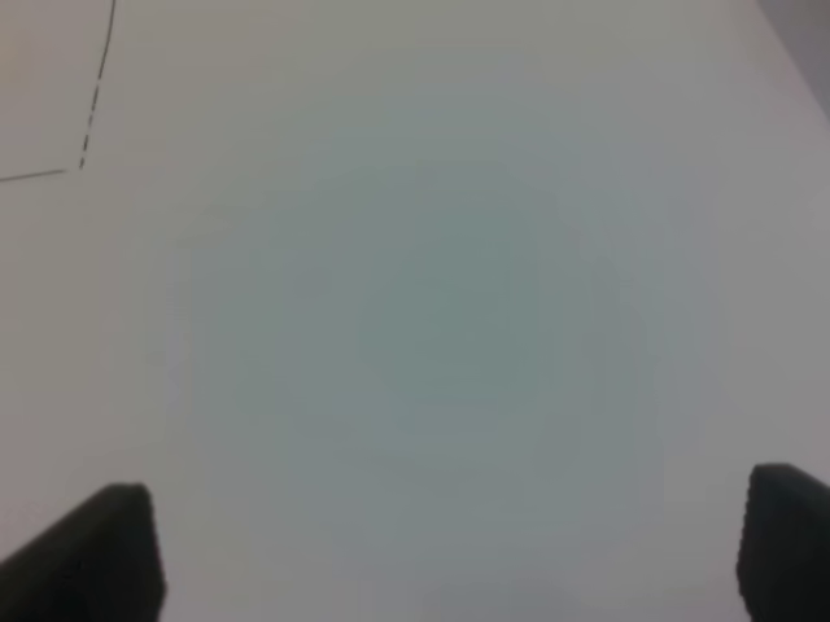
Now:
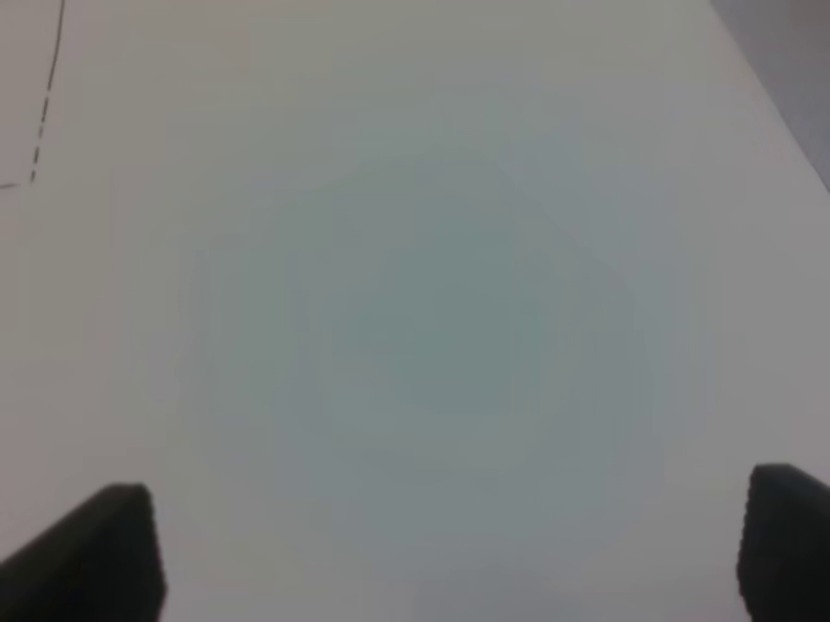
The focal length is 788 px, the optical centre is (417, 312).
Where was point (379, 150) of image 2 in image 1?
[423, 149]
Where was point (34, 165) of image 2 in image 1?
[83, 152]
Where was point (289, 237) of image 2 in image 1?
[331, 232]
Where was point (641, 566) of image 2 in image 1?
[677, 577]
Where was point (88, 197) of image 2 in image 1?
[135, 186]
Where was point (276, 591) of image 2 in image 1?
[310, 583]
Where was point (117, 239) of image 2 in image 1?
[162, 228]
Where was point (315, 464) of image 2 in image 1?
[351, 459]
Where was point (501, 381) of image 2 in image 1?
[539, 384]
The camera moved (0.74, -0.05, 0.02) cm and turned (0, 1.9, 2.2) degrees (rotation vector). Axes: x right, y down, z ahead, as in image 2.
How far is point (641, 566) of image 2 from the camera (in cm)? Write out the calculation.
Match in image 1: (677, 577)
Lens distortion: small
With the camera's turn undone = (677, 577) rotated by (0, -1.9, -2.2) degrees = (658, 565)
Shift in x = 658 - 641 = 17 px
Pixels from centre = 658 - 417 = 241 px
Depth = (focal length * move right - pixels from centre * move ahead) / shift = (788 * 0.74 - 241 * 0.02) / 17 = (583.12 - 4.82) / 17 = 578.3 / 17 = 34.0 cm
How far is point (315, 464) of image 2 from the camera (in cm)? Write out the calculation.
Match in image 1: (351, 459)
Lens distortion: small
With the camera's turn undone = (351, 459) rotated by (0, -1.9, -2.2) degrees = (330, 462)
Shift in x = 330 - 315 = 15 px
Pixels from centre = 330 - 417 = -87 px
Depth = (focal length * move right - pixels from centre * move ahead) / shift = (788 * 0.74 - (-87) * 0.02) / 15 = (583.12 - (-1.74)) / 15 = 584.86 / 15 = 39.0 cm
